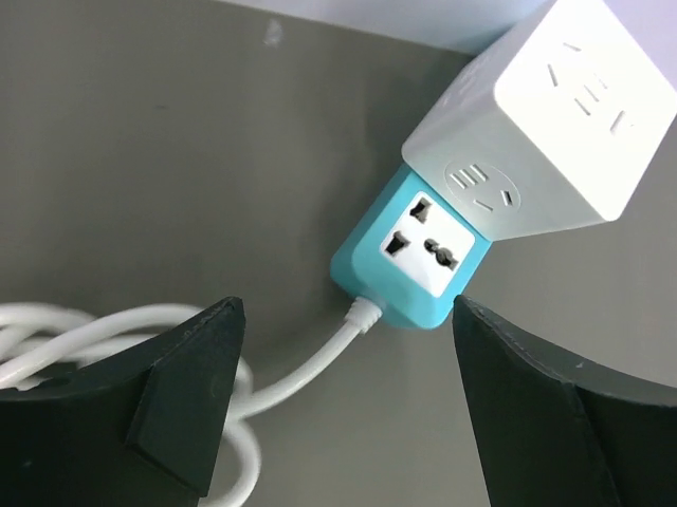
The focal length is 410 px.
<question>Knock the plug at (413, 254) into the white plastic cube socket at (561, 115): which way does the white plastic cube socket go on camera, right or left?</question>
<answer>right</answer>
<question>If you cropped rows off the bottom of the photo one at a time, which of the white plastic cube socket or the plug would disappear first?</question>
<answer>the plug</answer>
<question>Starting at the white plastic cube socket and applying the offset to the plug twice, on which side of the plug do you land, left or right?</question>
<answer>left</answer>
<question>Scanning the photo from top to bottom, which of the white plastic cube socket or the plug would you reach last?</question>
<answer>the plug</answer>
